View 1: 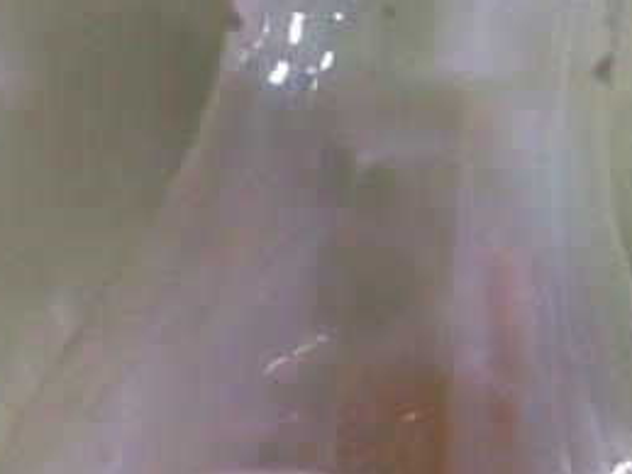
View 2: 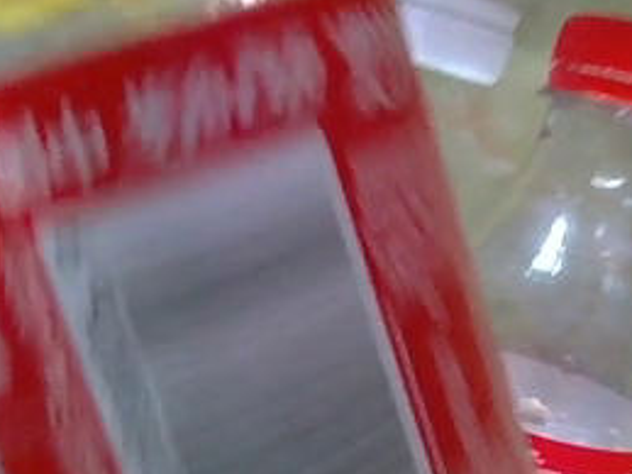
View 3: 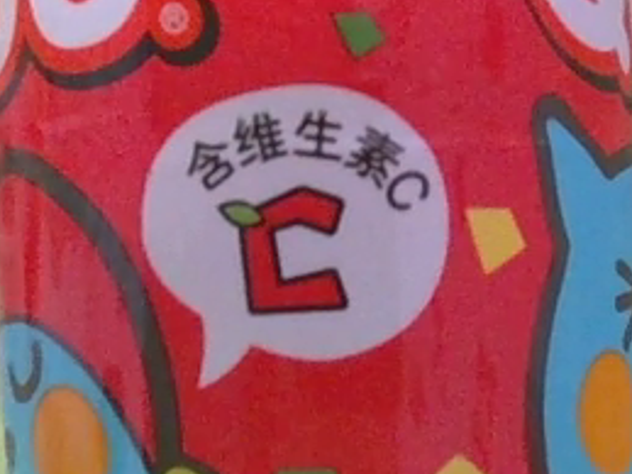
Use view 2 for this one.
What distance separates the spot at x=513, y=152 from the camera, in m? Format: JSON {"estimate_m": 0.260}
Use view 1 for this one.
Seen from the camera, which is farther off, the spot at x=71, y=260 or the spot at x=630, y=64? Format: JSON {"estimate": "spot at x=71, y=260"}
